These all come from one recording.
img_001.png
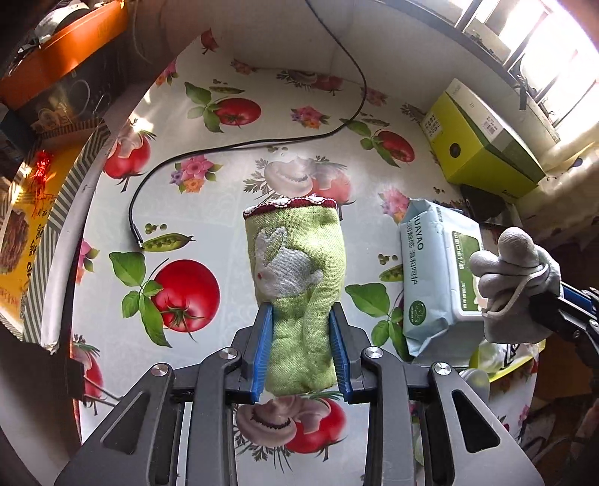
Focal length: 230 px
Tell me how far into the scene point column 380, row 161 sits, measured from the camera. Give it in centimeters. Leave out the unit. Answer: 29.1
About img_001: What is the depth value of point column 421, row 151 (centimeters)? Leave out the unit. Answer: 32.6
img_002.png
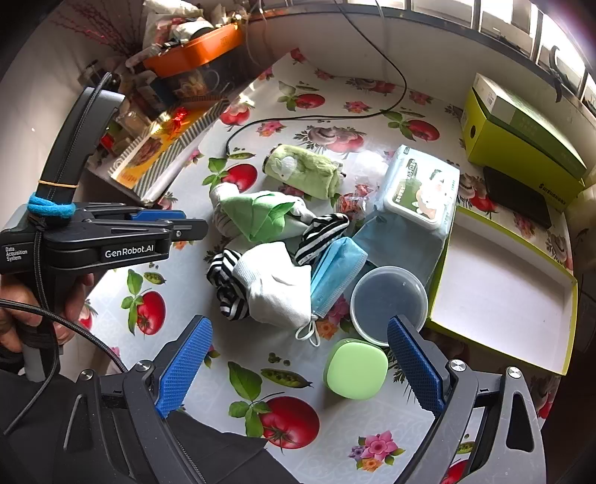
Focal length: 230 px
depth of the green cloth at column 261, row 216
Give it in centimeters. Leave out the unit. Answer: 23.7
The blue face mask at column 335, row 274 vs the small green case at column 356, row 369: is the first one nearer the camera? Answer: No.
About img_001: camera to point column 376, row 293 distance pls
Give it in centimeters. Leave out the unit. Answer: 22.4
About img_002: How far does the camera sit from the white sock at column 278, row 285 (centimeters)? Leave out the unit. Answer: 20.2
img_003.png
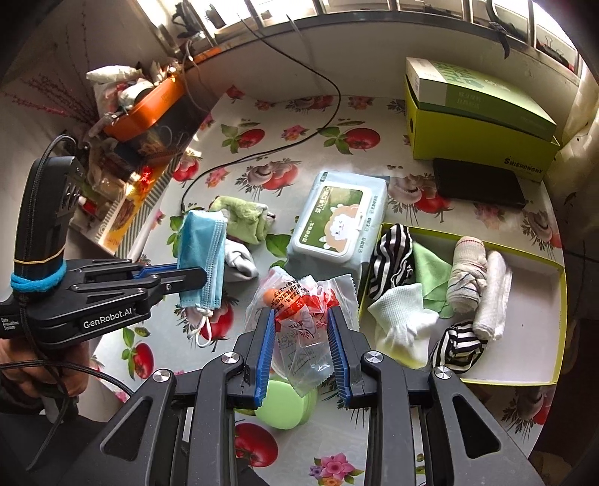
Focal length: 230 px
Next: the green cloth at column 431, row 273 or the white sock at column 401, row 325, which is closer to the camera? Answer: white sock
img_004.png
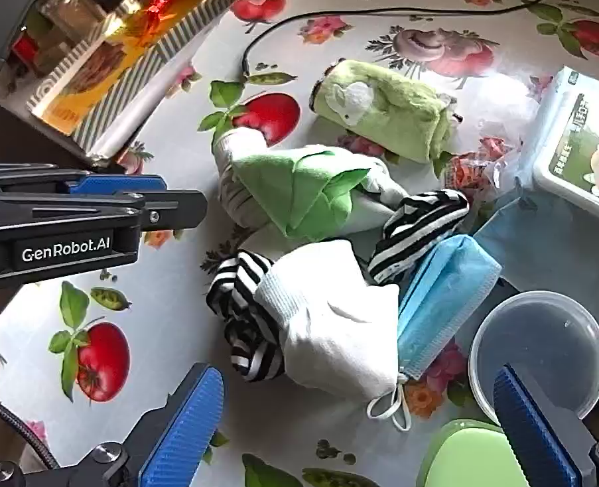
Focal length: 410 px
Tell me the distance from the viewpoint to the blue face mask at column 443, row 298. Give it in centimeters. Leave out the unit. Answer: 20.2
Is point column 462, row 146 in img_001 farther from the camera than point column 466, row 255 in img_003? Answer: Yes.
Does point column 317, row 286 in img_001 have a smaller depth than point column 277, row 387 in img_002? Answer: Yes.
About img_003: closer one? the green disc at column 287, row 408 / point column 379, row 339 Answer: green disc at column 287, row 408
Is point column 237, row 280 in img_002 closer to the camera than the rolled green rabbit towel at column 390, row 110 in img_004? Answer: Yes.
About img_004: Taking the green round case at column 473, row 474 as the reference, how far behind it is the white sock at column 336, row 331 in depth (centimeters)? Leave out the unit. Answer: 4.5
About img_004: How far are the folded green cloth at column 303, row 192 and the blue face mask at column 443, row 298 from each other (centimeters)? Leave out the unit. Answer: 9.9
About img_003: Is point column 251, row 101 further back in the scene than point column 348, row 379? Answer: Yes.
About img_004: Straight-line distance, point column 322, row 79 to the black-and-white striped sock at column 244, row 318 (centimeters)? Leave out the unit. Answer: 19.7
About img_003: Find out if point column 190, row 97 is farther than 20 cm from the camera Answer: Yes.
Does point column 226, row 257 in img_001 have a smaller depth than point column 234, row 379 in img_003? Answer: No.
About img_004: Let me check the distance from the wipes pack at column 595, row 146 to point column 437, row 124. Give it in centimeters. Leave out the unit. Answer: 11.5
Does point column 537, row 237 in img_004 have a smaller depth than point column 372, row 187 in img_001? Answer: Yes.
